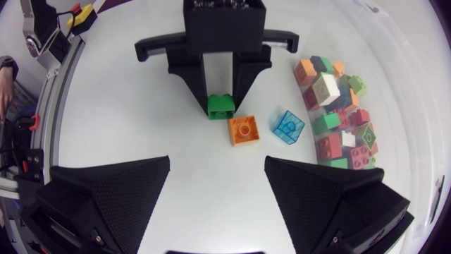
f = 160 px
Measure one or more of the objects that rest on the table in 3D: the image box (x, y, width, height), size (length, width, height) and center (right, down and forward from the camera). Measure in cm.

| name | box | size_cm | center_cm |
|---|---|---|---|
| translucent blue block | [272, 111, 32, 34] | [3.5, 3.4, 2.3] | [8.3, 0.3, 20.6] |

